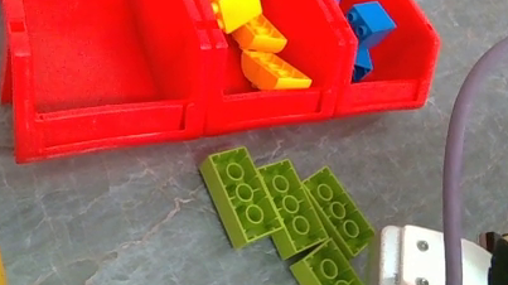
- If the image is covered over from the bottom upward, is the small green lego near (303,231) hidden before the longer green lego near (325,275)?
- no
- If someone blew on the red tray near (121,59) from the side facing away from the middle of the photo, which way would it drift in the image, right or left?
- right
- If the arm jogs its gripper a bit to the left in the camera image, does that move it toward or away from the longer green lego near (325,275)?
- away from
